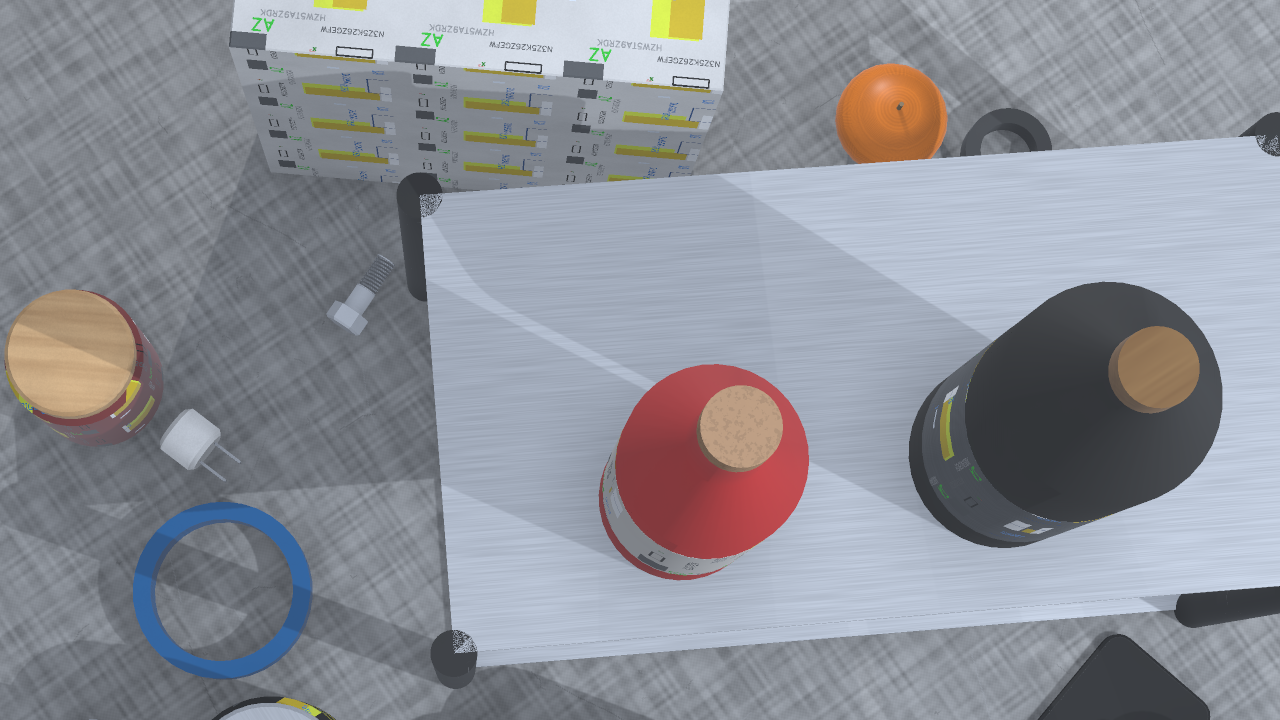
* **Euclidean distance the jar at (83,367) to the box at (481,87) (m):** 0.26
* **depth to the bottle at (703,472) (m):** 1.10
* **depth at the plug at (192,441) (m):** 1.57
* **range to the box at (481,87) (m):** 1.37
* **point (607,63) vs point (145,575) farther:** point (145,575)
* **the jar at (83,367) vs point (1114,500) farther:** jar at (83,367)
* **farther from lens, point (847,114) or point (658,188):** point (847,114)
